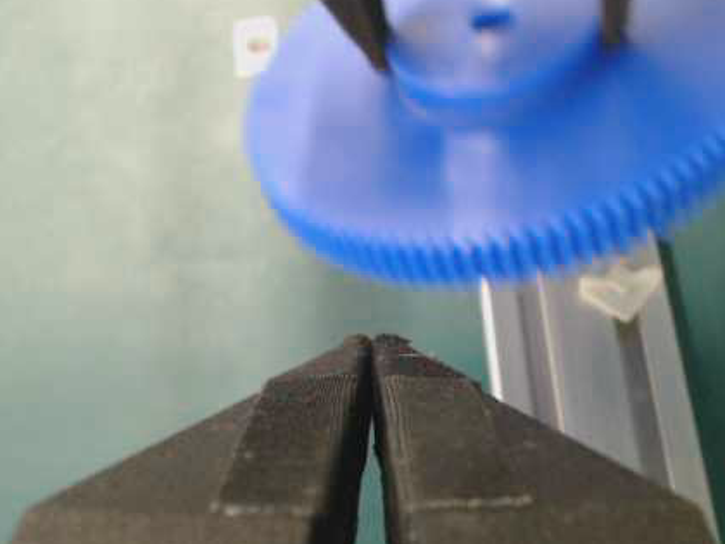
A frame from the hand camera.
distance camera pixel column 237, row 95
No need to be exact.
I'd say 0.46 m.
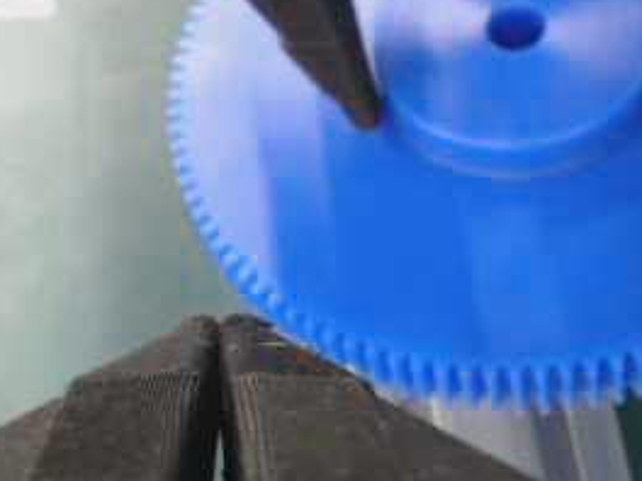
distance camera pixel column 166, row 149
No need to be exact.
I'd say 0.44 m.
